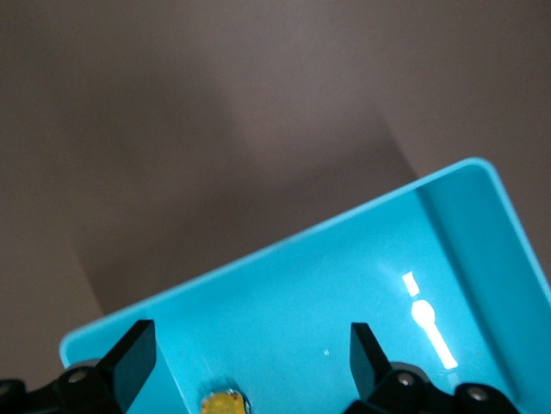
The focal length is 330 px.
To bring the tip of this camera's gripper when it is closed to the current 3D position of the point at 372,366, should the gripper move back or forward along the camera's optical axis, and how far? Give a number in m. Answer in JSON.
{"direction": "back", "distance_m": 0.050}

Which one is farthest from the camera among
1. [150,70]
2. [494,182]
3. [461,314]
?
[150,70]

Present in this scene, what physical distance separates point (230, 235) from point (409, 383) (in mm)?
243

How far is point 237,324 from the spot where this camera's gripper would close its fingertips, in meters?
0.175

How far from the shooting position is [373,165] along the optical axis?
314 millimetres

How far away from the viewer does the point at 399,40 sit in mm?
310

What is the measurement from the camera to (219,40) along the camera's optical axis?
0.324 meters

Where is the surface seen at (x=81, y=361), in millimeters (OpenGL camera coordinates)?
(-146, -114, -246)

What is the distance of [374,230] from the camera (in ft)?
1.028

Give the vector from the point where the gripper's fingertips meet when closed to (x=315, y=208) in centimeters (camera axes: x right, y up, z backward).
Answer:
(4.7, 6.0, -15.5)

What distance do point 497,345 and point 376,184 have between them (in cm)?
18.3

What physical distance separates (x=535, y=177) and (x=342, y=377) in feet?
0.852

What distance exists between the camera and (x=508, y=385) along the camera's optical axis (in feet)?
1.000

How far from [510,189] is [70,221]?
43.2cm

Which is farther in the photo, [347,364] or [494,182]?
[347,364]

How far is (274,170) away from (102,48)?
0.706 ft

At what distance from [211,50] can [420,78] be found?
0.202 metres

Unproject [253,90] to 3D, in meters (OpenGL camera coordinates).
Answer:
(-0.023, 0.114, -0.322)

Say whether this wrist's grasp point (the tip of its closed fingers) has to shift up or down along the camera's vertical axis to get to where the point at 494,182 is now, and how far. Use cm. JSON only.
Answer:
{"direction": "up", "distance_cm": 7.6}

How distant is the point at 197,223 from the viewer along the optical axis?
1.080ft

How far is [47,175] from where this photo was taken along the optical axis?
343 mm

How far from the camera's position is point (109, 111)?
0.335m

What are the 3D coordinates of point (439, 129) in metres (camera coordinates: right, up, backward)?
(0.151, 0.073, -0.308)

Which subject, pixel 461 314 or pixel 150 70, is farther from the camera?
pixel 150 70

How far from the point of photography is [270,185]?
32.2 cm

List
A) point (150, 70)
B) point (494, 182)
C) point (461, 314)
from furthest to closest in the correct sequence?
point (150, 70)
point (461, 314)
point (494, 182)

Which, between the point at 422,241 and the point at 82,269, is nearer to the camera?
the point at 422,241
